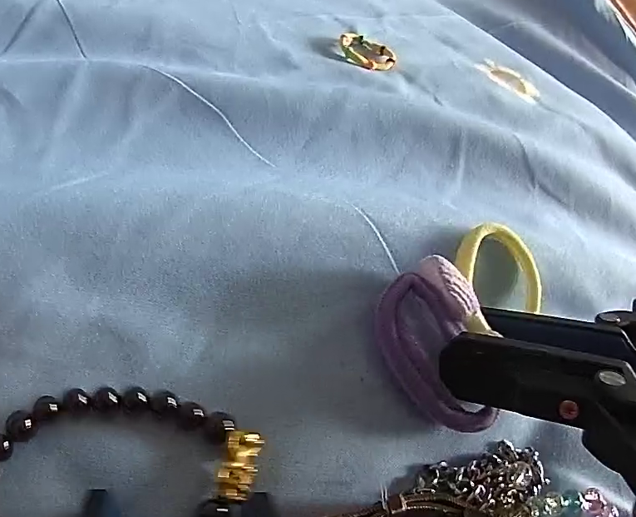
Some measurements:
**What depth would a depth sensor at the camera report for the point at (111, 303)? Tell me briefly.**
Maybe 13.0 centimeters.

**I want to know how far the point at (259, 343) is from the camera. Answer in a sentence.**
It's about 13.8 centimeters away.

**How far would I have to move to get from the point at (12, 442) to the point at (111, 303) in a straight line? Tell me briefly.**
About 4.6 centimeters.

